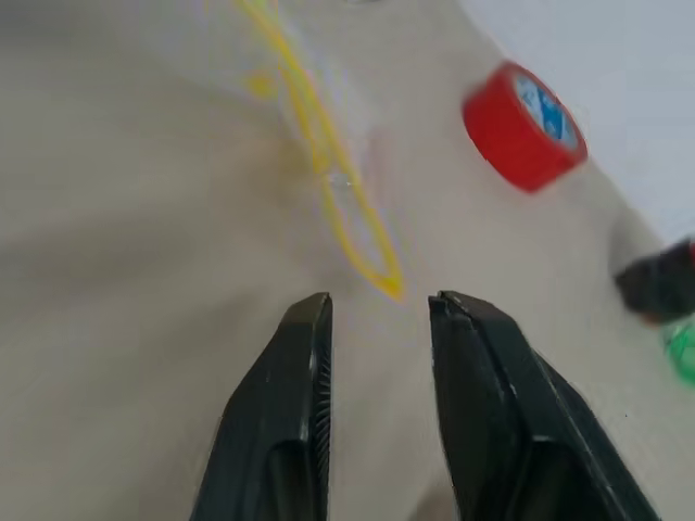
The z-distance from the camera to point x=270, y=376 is three inches.
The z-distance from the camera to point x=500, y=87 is fourteen inches.
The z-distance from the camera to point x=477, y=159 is fourteen inches.
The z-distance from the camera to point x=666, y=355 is fifteen inches.
